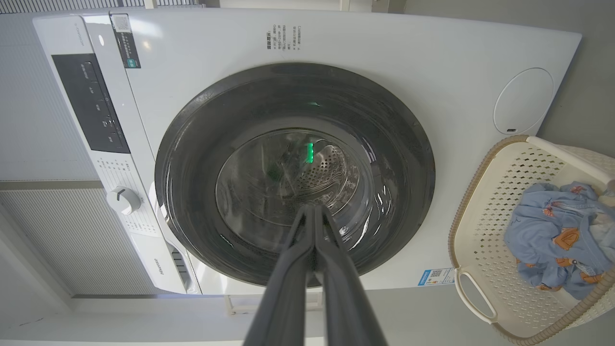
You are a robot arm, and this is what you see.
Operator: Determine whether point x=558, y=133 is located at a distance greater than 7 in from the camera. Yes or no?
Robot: yes
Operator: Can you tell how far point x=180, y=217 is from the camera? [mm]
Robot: 397 mm
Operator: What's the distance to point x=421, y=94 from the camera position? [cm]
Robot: 34.4 cm
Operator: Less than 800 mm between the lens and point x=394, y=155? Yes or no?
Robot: yes
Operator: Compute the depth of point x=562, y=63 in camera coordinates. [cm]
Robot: 33.0 cm
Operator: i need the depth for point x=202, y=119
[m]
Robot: 0.314 m
